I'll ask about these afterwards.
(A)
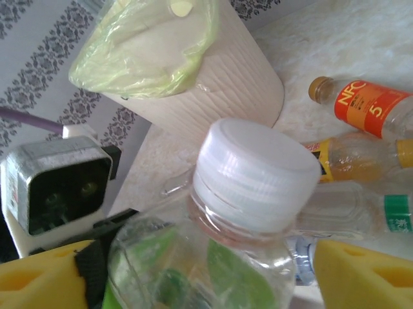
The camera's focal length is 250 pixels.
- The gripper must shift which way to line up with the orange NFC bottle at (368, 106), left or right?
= right
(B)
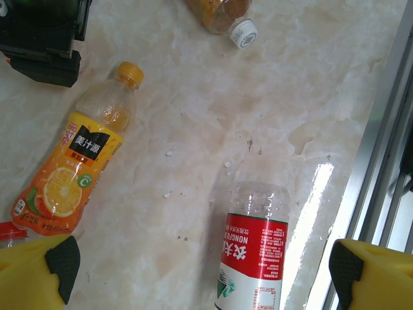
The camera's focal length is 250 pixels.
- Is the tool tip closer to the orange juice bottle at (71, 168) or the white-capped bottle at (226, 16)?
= orange juice bottle
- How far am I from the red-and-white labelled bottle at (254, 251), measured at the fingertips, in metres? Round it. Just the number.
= 0.16
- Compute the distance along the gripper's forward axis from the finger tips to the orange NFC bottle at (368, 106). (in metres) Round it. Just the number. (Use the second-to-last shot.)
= 0.22
